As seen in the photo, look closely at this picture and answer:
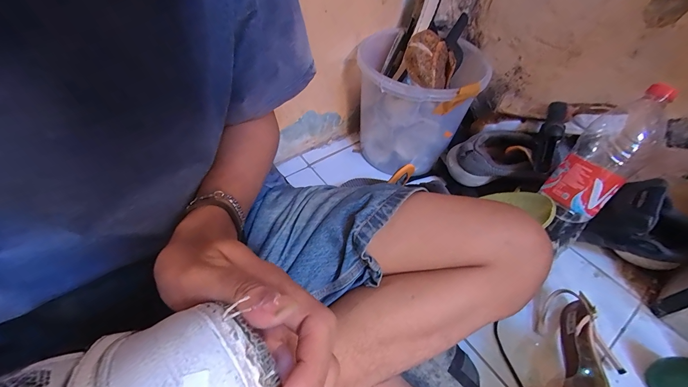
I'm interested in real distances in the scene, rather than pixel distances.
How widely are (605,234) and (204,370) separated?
0.599 metres

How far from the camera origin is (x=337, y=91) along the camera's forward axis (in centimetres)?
64.9

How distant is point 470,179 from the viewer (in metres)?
0.588

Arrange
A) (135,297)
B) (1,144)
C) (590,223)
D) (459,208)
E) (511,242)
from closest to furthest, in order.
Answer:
(1,144), (135,297), (511,242), (459,208), (590,223)

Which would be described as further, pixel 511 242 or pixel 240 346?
pixel 511 242

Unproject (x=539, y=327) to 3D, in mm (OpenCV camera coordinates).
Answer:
(313, 214, 469)

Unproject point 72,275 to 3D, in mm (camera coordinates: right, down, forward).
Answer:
(-202, 61, 218)

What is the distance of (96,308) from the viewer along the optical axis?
0.756 feet

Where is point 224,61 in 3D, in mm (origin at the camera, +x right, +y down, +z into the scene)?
(-100, -111, 247)

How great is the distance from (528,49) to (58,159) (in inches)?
29.93

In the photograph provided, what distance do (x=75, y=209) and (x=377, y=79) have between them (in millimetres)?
439

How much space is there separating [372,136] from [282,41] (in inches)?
14.16

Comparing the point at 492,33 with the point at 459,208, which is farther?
the point at 492,33

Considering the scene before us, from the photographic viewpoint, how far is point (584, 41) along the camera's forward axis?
1.716 ft

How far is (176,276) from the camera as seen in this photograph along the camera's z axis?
156 mm

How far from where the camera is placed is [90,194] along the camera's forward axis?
0.647 ft

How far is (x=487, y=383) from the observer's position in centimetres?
42.7

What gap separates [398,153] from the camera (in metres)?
0.630

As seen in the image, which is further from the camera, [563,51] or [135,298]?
[563,51]

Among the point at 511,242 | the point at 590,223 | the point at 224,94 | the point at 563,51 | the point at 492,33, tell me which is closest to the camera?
the point at 224,94

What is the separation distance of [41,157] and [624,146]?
602 mm

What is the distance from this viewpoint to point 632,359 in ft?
1.427

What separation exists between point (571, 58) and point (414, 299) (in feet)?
1.830
